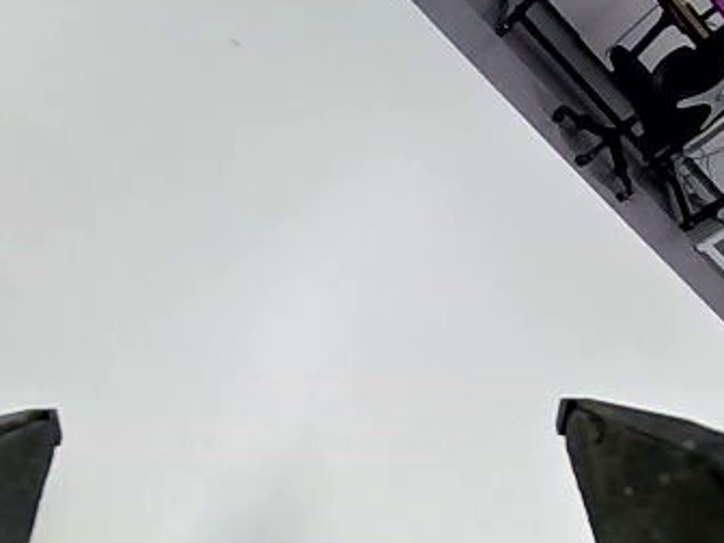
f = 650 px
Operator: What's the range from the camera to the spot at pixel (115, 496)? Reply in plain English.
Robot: About 10.5 centimeters.
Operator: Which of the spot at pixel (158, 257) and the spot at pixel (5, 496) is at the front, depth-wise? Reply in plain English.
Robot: The spot at pixel (5, 496) is nearer the lens.
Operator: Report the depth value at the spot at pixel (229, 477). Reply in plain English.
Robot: 12.5 centimeters from the camera.
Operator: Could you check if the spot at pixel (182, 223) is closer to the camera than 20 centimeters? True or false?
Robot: true
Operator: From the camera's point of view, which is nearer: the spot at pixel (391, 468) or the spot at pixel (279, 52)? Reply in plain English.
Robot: The spot at pixel (391, 468), I think.
